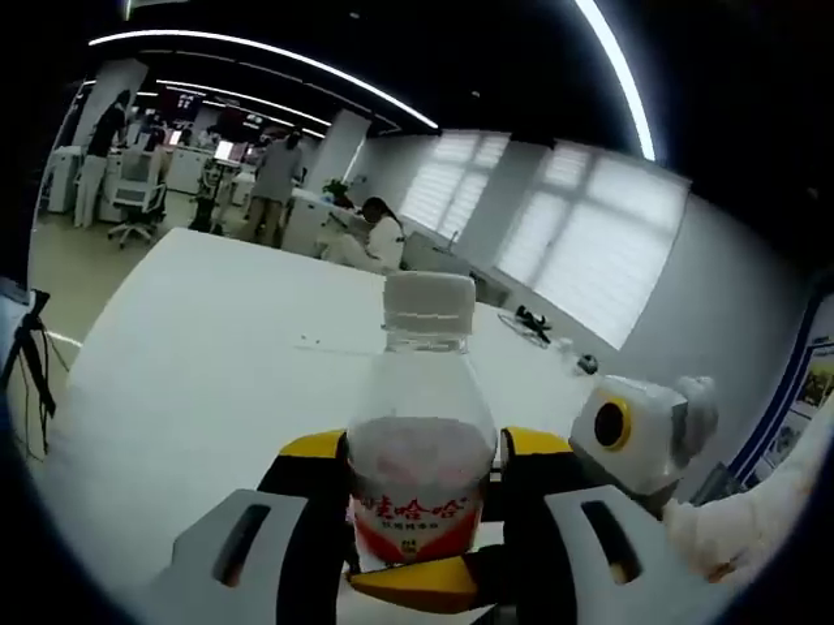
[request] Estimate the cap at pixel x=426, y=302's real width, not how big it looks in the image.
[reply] About 2.1 cm across.
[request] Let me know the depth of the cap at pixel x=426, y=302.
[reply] Around 9.2 cm.
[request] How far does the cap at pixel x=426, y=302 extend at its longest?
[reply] 3.1 cm end to end.
